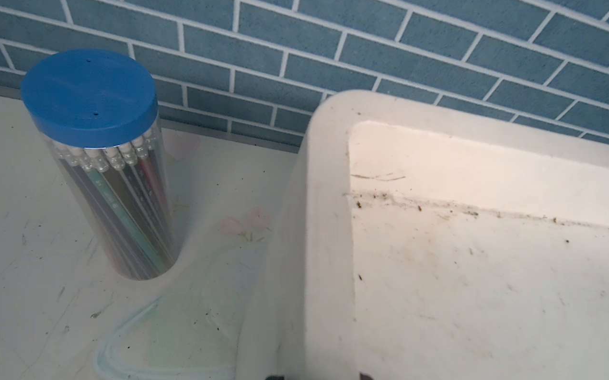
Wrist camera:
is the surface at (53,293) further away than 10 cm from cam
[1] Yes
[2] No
1
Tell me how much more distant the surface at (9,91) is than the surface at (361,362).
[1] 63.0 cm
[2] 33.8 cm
2
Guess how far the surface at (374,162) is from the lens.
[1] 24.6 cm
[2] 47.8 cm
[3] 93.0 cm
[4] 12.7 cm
4
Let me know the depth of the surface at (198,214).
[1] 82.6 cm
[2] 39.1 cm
2
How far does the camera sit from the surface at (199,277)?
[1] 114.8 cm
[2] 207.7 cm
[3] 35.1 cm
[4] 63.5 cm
3
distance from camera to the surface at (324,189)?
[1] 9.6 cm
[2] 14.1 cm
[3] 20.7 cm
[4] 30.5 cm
1
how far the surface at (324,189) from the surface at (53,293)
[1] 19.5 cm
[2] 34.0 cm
2
